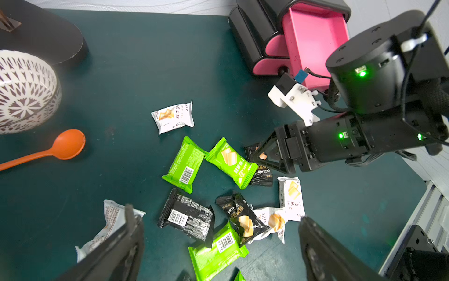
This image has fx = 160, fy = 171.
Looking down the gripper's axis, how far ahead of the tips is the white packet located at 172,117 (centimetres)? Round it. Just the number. 20
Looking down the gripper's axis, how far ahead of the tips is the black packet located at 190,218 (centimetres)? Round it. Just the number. 9
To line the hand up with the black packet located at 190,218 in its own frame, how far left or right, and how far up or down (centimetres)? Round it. 4 to the left, then 11 down
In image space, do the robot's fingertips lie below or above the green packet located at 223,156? below
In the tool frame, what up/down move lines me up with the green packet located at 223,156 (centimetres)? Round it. 7 down
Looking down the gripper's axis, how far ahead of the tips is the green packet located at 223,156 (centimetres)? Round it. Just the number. 18
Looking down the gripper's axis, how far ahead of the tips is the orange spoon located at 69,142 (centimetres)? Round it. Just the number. 13
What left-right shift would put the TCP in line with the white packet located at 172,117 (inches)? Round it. 4 to the left
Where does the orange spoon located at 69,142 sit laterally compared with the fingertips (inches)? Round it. 8 to the left
